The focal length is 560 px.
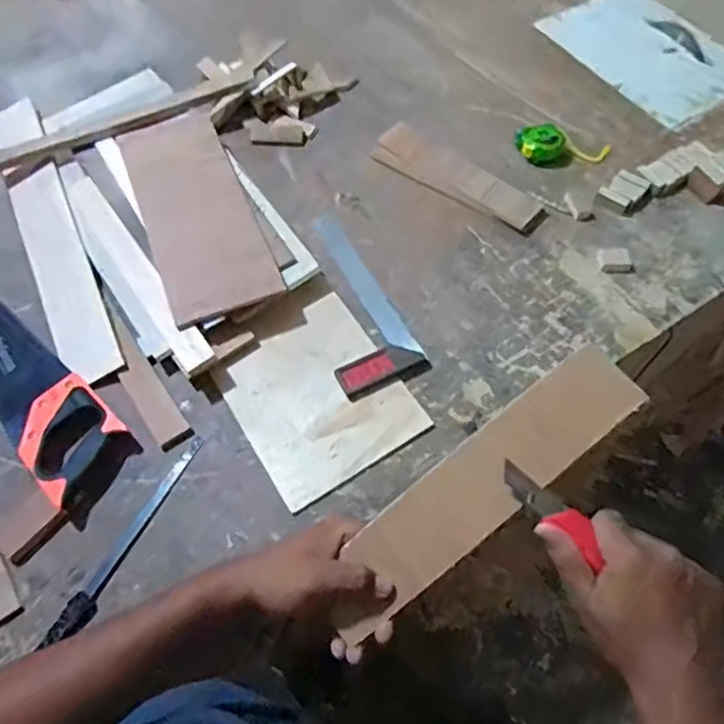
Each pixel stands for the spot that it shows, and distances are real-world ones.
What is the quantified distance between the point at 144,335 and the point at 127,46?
2.590 feet

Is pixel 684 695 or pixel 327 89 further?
pixel 327 89

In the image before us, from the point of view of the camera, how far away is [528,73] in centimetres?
109.7

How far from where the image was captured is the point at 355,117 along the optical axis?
1.002 m

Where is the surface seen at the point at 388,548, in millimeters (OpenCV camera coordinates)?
(20, 139, 415)

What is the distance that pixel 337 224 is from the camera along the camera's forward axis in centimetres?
90.0

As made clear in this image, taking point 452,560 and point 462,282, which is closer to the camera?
point 452,560

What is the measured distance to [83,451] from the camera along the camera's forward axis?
707 millimetres

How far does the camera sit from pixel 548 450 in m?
0.423

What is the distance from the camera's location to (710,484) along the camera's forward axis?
1522 millimetres

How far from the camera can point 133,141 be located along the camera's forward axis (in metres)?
0.923

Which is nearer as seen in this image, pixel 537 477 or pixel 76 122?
pixel 537 477

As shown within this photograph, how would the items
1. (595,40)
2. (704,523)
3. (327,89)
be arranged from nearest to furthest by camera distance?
(327,89)
(595,40)
(704,523)

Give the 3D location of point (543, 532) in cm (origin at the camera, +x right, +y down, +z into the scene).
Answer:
(13.0, 12.2, 39.7)

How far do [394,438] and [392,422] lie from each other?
2.2 cm

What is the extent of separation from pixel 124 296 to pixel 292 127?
1.422ft

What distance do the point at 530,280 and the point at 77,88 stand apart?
0.981m

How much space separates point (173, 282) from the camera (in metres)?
0.777

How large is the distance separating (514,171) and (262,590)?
0.806 meters

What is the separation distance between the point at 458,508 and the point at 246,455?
0.382 metres

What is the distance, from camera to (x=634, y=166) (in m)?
0.958

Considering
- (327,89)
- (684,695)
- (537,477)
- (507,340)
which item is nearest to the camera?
(684,695)

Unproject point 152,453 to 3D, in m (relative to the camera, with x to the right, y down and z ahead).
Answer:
(-0.269, 0.118, 0.718)
